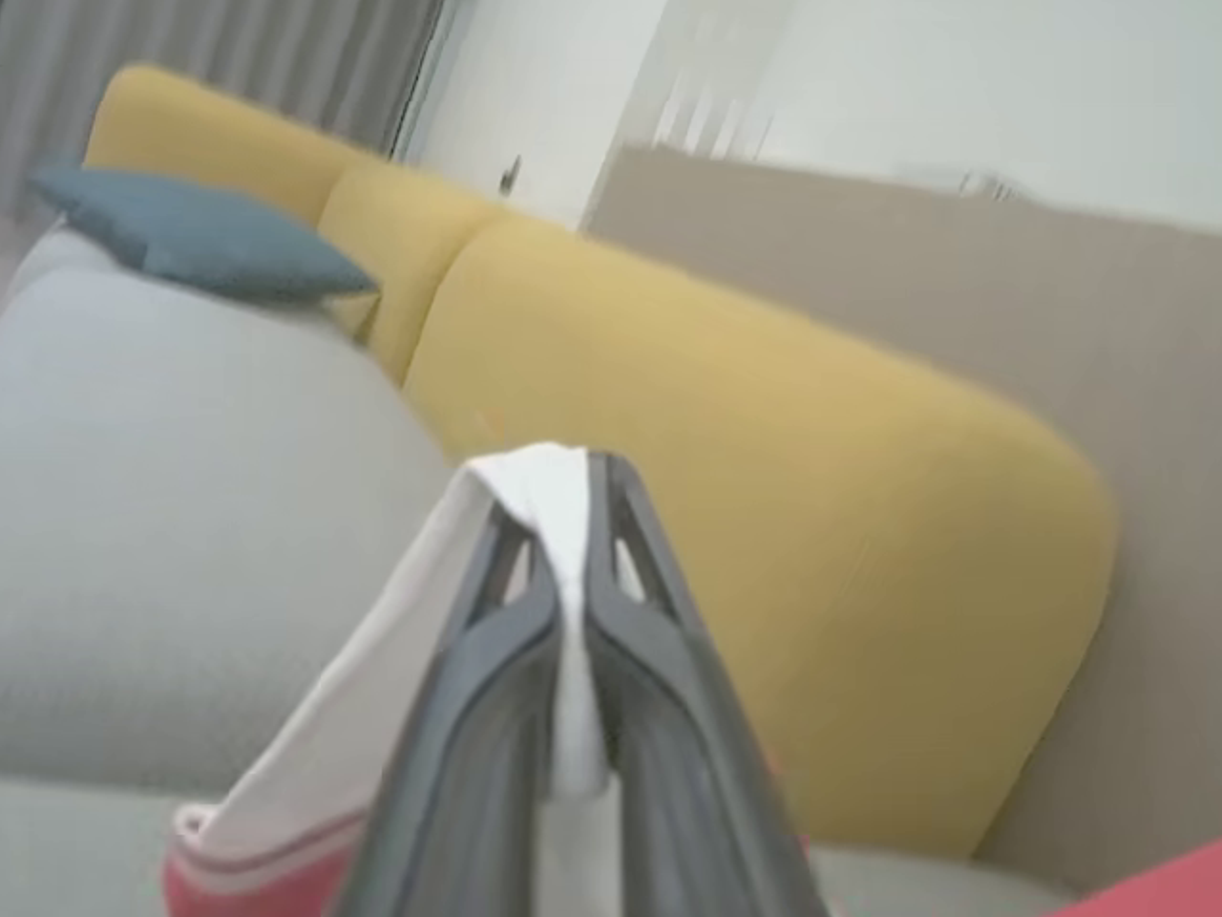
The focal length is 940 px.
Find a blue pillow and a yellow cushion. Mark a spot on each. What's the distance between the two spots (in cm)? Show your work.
Blue pillow: pixel (195, 234), depth ≈ 156.8 cm
Yellow cushion: pixel (892, 526), depth ≈ 67.2 cm
Offset in the image plane ≈ 93.6 cm
Depth offset = 156.8 - 67.2 = 89.6 cm
Total distance = √(offset in the image plane² + depth offset²) = √(93.6² + 89.6²) = 129.6 cm
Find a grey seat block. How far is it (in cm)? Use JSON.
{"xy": [84, 606], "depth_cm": 56.0}
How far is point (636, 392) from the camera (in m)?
0.967
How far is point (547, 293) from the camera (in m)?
1.246
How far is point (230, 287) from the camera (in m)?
1.595
